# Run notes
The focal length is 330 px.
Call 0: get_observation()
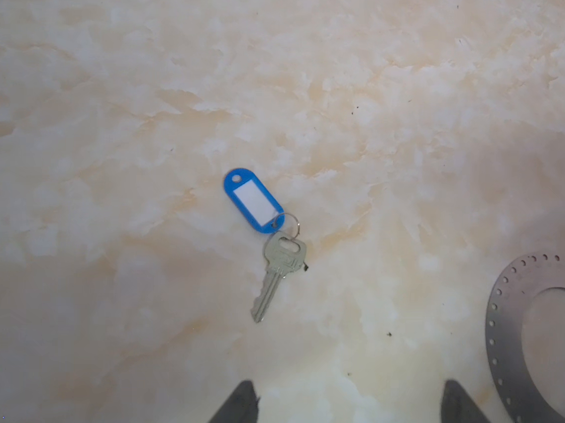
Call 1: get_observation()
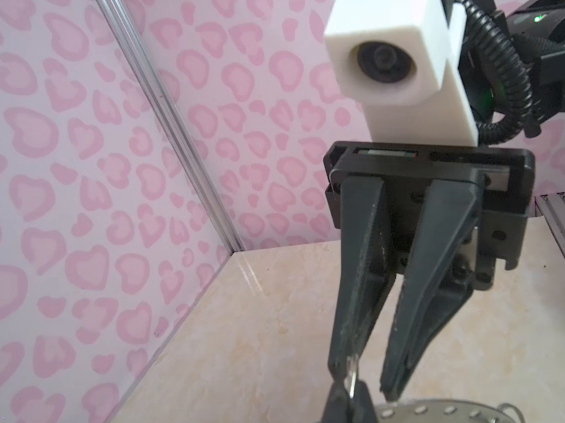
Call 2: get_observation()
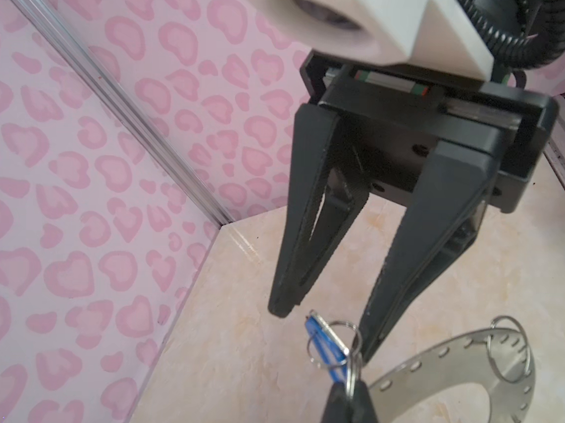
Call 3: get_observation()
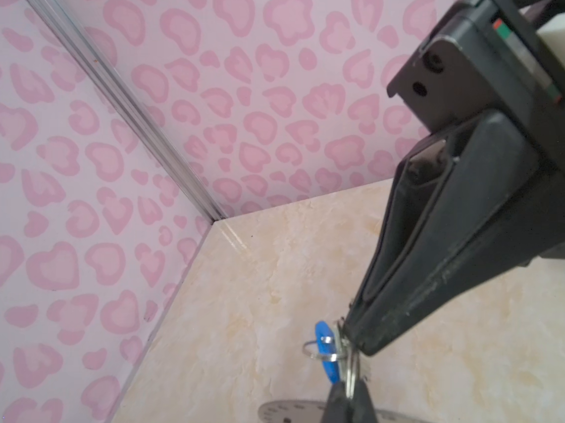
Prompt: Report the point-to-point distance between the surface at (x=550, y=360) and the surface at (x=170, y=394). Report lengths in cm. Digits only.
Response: 51.9

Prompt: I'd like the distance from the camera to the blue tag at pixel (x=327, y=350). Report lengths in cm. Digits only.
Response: 11.2

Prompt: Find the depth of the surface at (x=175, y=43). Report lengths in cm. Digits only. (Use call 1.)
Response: 72.6

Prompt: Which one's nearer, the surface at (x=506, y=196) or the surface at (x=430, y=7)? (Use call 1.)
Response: surface at (x=430, y=7)

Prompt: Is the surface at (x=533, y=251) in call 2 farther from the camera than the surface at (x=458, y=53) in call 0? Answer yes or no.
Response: yes

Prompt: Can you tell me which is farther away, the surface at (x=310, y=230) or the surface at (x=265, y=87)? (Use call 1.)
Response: surface at (x=310, y=230)

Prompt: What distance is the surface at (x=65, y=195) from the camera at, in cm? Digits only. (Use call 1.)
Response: 62.1

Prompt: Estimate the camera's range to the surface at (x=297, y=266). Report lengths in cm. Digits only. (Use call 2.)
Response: 13.1

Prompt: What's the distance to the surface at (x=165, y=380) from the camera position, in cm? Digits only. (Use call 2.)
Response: 61.0

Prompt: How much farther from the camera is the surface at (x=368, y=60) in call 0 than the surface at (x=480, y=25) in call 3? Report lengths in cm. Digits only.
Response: 19.2

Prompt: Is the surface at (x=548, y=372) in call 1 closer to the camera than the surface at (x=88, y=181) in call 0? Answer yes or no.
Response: no

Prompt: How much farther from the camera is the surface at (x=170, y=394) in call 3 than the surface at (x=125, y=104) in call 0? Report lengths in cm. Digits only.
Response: 30.4

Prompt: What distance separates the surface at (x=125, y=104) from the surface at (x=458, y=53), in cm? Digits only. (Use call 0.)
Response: 28.5

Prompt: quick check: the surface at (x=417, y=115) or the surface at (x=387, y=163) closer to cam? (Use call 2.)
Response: surface at (x=417, y=115)

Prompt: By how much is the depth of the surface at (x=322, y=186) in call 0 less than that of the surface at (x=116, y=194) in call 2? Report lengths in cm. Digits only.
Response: 48.4

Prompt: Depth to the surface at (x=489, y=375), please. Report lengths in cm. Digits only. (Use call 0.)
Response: 19.7

